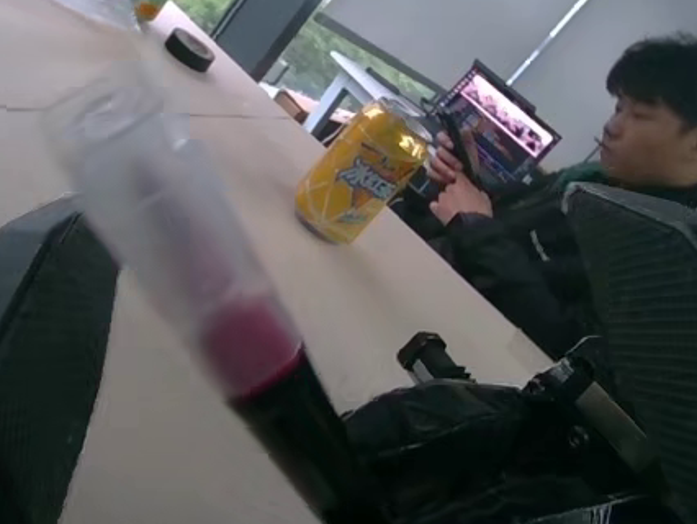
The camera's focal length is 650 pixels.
From this photo, how wide is the yellow can located at (380,149)? A rough figure will do.
2 inches
length the yellow can located at (380,149) please
A rough figure will do.
4 inches
Estimate depth: the yellow can located at (380,149). A rough figure will do.
19 inches
